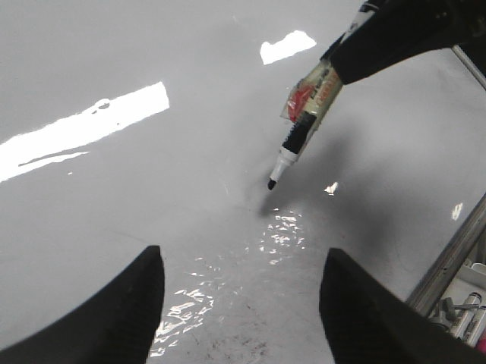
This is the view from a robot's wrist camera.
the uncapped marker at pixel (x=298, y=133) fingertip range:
14.2 cm
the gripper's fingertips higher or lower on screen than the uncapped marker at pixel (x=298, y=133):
lower
